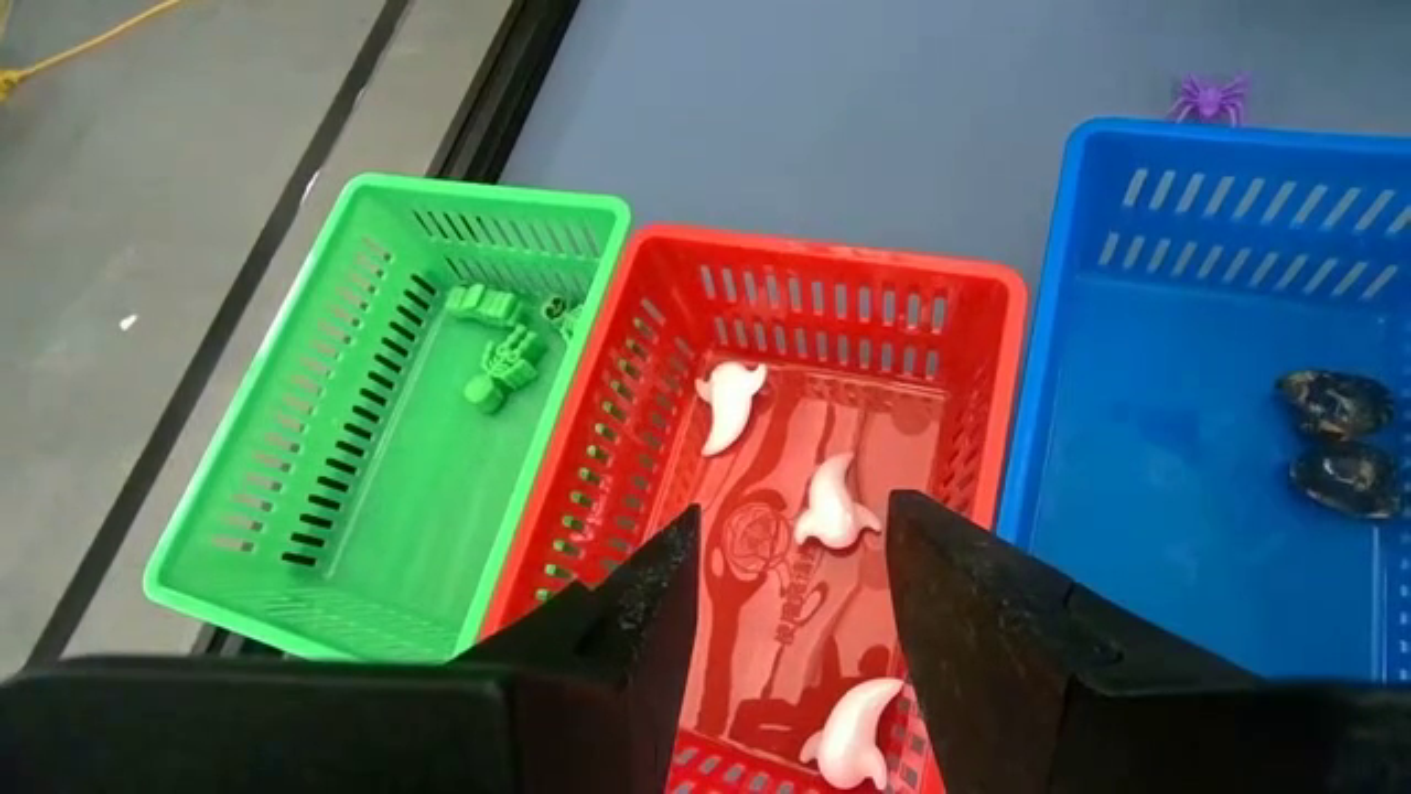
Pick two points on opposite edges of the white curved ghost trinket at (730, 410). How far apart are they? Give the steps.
Physical span ≈ 2.8 cm
Edge pixels: (730, 362), (730, 444)
Span in the image = 444 − 362 = 82 px
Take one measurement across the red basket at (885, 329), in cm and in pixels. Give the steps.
Physical span ≈ 14.6 cm
Edge pixels: (681, 722), (856, 250)
Span in the image = √((856 − 681)² + (722 − 250)²) = 503 px
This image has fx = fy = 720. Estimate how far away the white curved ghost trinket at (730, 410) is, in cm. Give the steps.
Distance = focal length × physical span / span in the image = 720 × 2.8 / 82 = 24.6 cm
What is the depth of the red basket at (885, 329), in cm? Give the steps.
Distance = focal length × physical span / span in the image = 720 × 14.6 / 503 = 20.9 cm
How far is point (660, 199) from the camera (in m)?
0.288
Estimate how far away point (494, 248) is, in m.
0.255
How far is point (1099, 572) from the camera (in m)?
0.201
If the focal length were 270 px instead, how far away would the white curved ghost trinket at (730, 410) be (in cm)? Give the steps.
Distance = focal length × physical span / span in the image = 270 × 2.8 / 82 = 9.2 cm
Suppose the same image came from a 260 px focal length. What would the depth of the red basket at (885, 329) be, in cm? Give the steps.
Distance = focal length × physical span / span in the image = 260 × 14.6 / 503 = 7.5 cm
